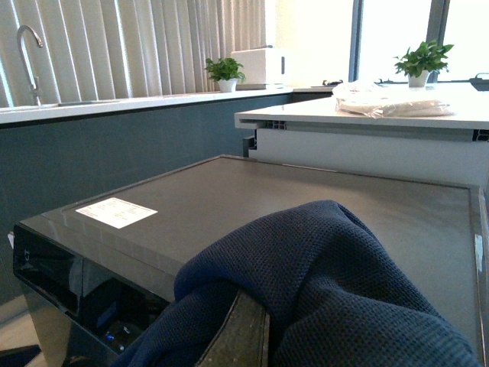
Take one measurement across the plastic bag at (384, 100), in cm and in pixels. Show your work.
True span ≈ 27.0 cm
Endpoints: (335, 96), (450, 107)
Apparent span = sqrt((450 - 335)^2 + (107 - 96)^2) = 116 px
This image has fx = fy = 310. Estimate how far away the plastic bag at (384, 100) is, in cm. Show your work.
Depth = focal length * true span / apparent span = 310 * 27.0 / 116 = 72.2 cm
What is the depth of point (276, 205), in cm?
52.2
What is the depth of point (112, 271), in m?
0.336
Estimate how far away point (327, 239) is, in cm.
8.0
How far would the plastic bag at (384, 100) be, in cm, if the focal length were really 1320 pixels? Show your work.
Depth = focal length * true span / apparent span = 1320 * 27.0 / 116 = 307.2 cm
